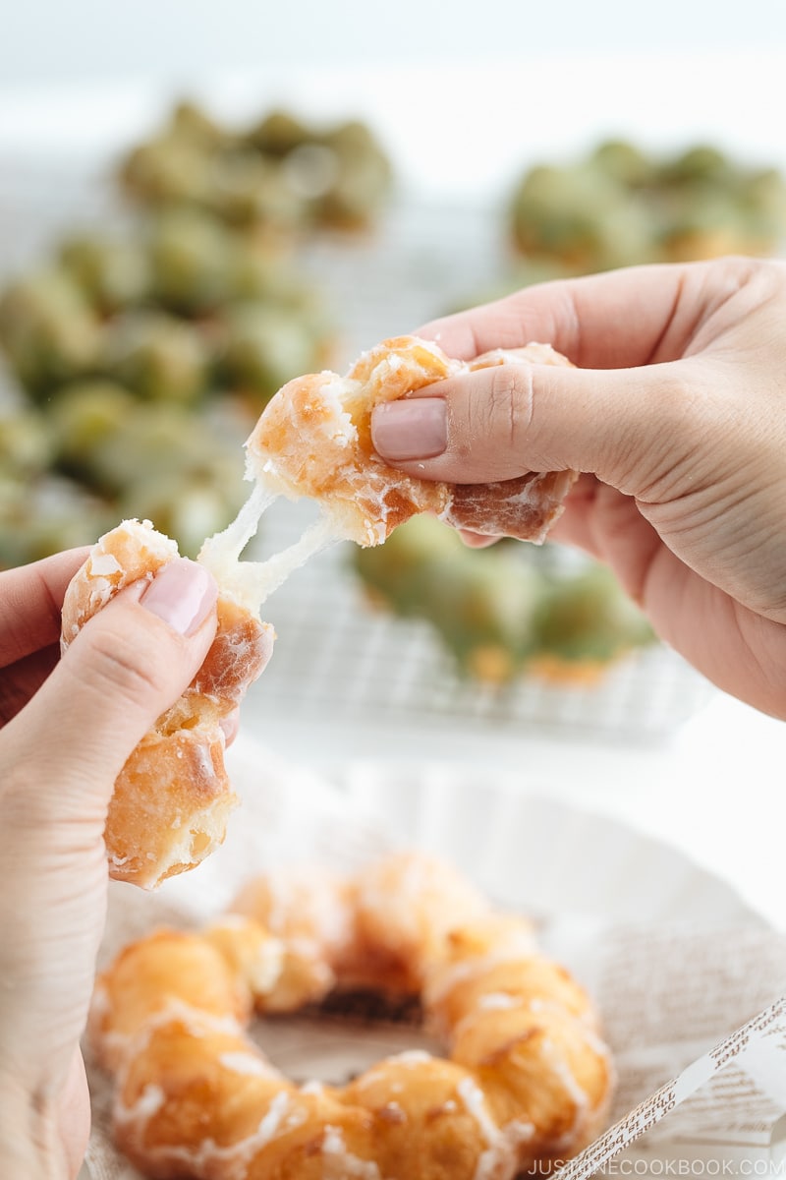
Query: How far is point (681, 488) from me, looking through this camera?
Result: around 37.7 centimeters
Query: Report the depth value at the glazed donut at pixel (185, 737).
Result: around 36.3 centimeters
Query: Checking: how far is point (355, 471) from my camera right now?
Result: around 38.0 centimeters
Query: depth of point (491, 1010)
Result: around 42.7 centimeters
